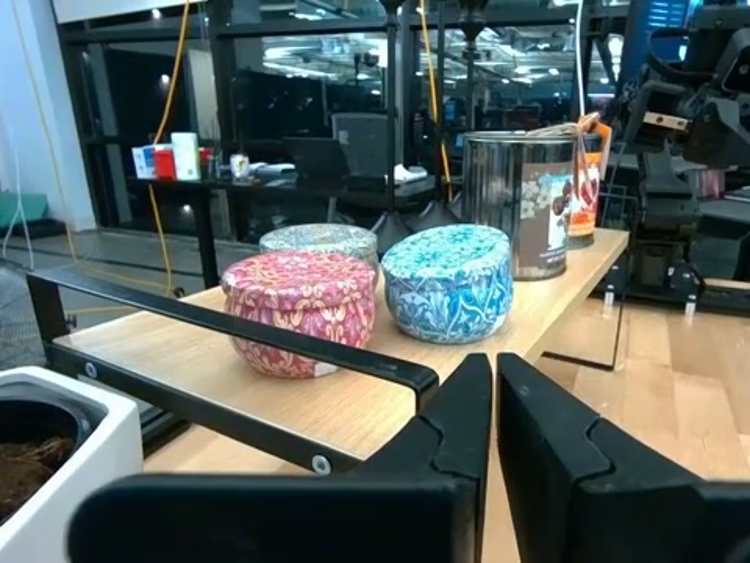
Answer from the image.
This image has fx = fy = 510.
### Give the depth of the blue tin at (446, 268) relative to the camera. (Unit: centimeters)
22.3

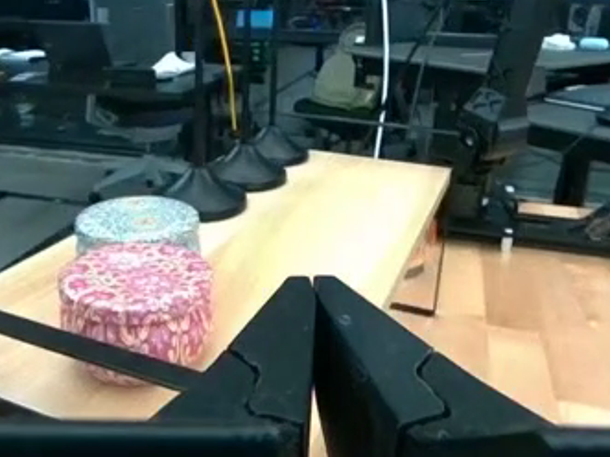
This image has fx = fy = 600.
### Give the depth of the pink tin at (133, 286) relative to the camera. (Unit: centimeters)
23.3

